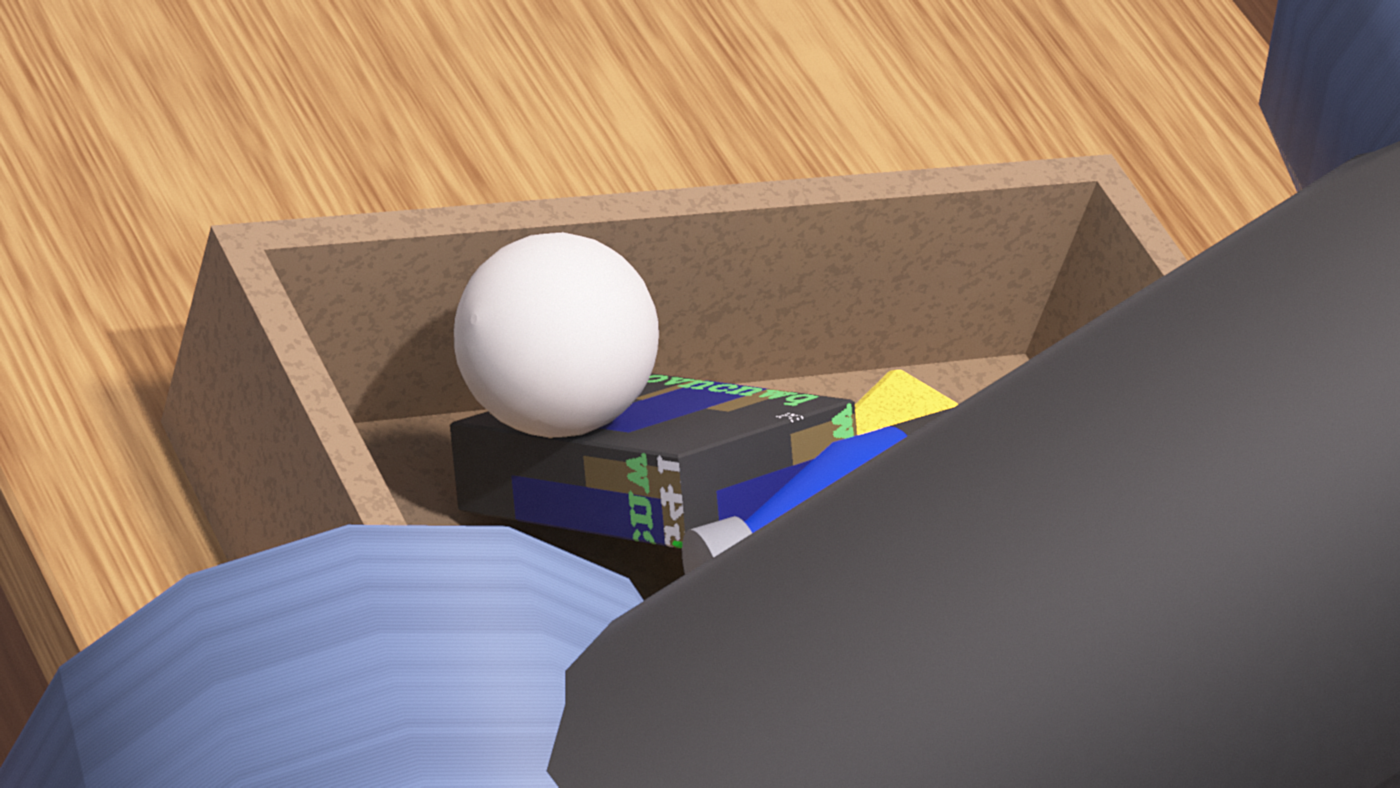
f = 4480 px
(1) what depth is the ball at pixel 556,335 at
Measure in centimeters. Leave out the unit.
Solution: 122
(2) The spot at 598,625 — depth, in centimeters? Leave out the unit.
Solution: 63
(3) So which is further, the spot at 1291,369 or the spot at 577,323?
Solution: spot at 577,323
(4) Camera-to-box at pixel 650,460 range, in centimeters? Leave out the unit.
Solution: 122
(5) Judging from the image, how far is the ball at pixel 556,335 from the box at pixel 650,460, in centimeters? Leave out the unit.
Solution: 4
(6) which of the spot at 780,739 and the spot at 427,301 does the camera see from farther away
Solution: spot at 427,301
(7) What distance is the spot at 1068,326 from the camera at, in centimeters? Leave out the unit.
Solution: 140
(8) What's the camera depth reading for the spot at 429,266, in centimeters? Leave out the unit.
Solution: 128
